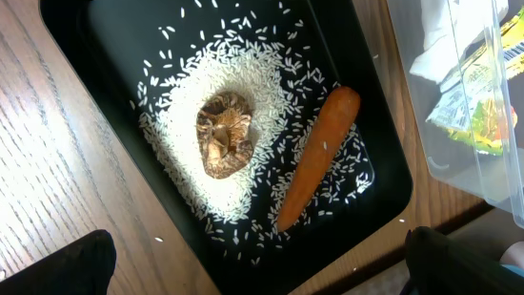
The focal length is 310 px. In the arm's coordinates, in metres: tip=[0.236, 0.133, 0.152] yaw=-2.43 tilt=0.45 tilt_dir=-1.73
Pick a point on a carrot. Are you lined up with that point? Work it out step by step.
Carrot: at (333, 121)
Where the gripper would land: (190, 145)
Error right in the picture ≈ 0.111 m
Error up in the picture ≈ 0.017 m
Picture right, in the arm's axes = (cos(yaw), sin(yaw)) = (cos(-2.43), sin(-2.43)) = (-0.757, -0.653)
Picture up, in the arm's axes = (-sin(yaw), cos(yaw)) = (0.653, -0.757)
Move = error right · picture right + error up · picture up = 0.111 · (-0.757, -0.653) + 0.017 · (0.653, -0.757) = (-0.073, -0.085) m
Target = tip + move = (0.236, 0.133) + (-0.073, -0.085) = (0.163, 0.048) m
Distance to move = √((-0.073)² + (-0.085)²) = 0.112 m
Lined up (within 0.02 m)? 0.112 ≥ 0.02, so no
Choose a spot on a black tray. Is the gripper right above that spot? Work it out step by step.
Black tray: at (75, 2)
Where the gripper would land: (190, 145)
Error right in the picture ≈ -0.071 m
Error up in the picture ≈ 0.100 m
Picture right, in the arm's axes = (cos(yaw), sin(yaw)) = (cos(-2.43), sin(-2.43)) = (-0.757, -0.653)
Picture up, in the arm's axes = (-sin(yaw), cos(yaw)) = (0.653, -0.757)
Move = error right · picture right + error up · picture up = -0.071 · (-0.757, -0.653) + 0.100 · (0.653, -0.757) = (0.119, -0.029) m
Target = tip + move = (0.236, 0.133) + (0.119, -0.029) = (0.355, 0.104) m
Distance to move = √(0.119² + (-0.029)²) = 0.122 m
Lined up (within 0.02 m)? 0.122 ≥ 0.02, so no
